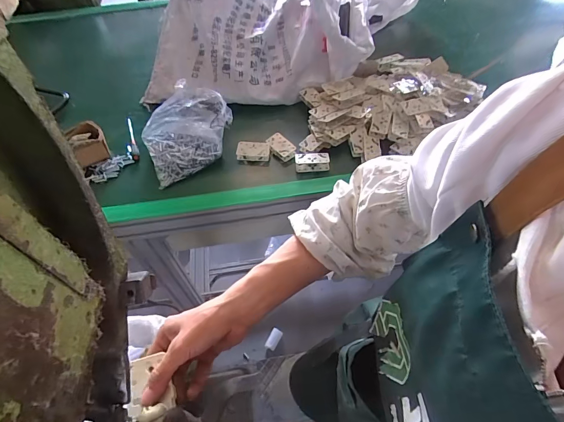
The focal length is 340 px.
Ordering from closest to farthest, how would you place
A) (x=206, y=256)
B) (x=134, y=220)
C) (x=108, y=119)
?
1. (x=134, y=220)
2. (x=108, y=119)
3. (x=206, y=256)

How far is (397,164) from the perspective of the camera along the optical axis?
0.375 meters

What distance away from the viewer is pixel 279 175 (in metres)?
0.825

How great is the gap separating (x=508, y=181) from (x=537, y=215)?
0.106 ft

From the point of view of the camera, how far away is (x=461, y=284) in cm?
23.7

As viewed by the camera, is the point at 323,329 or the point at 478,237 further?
the point at 323,329

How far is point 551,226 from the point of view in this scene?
0.639 ft

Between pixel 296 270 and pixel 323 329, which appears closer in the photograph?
pixel 296 270

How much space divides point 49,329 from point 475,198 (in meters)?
0.276

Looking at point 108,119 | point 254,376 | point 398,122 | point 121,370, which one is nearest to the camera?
point 121,370

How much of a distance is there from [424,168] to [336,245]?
13.8 centimetres

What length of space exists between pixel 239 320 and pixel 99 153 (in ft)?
2.250

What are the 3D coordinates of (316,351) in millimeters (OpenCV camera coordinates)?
(65, 269, 644)

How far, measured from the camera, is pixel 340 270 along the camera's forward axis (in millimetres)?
411

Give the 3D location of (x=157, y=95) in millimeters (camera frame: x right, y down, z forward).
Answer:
(-363, -339, 986)

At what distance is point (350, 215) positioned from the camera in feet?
1.343

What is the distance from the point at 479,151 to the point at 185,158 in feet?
2.230

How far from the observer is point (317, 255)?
0.402m

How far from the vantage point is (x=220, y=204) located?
75.0 cm

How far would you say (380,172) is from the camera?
1.243 ft

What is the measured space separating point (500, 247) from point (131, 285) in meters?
0.257

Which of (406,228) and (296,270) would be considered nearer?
(406,228)

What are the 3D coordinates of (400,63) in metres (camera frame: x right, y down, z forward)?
(0.343, -0.428, 0.976)
